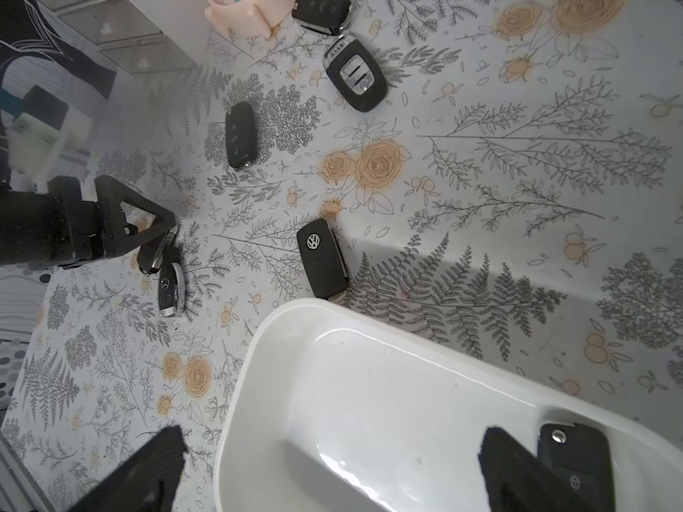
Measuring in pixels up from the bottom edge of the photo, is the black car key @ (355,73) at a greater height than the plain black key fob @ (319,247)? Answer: yes
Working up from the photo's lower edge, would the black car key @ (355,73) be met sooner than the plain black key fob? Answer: no
